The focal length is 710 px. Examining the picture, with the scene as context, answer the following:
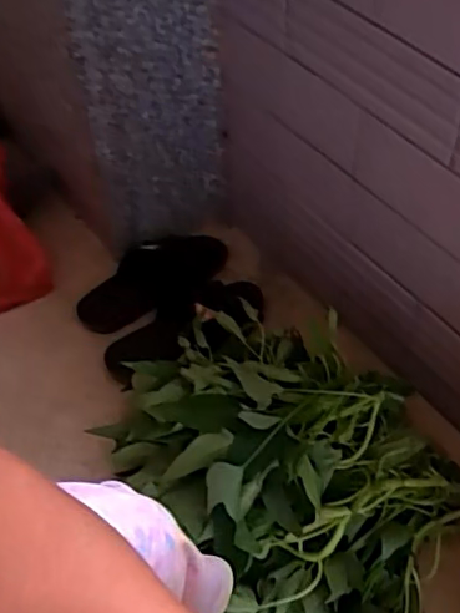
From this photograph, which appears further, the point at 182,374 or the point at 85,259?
the point at 85,259

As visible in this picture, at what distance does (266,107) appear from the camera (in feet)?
3.60

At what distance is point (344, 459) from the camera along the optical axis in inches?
31.64

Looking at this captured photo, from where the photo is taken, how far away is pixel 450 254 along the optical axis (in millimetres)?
880

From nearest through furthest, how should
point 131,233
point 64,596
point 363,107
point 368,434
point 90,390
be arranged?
point 64,596 < point 368,434 < point 363,107 < point 90,390 < point 131,233

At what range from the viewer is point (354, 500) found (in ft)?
2.51

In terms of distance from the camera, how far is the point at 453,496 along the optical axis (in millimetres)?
860

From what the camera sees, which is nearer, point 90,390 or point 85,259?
point 90,390

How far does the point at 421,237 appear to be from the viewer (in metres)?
0.91

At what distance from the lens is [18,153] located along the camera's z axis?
1411 mm

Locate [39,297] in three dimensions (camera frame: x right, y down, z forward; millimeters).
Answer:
(-296, -10, 1155)

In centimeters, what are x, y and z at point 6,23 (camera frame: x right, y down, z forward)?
(-32.0, -40.6, 112.6)

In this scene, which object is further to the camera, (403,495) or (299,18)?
(299,18)

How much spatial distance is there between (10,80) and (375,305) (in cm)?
71.4

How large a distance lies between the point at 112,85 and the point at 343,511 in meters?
0.65

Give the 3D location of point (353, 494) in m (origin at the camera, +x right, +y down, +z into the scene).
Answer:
(0.139, 0.212, 0.771)

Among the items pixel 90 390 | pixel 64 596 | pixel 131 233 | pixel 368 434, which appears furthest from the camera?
pixel 131 233

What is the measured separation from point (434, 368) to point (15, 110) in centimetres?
84.9

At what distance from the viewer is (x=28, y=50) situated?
1098mm

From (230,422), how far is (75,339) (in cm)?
40.6

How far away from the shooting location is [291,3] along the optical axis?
944 mm

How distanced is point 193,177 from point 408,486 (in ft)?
2.11

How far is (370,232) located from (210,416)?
365 mm
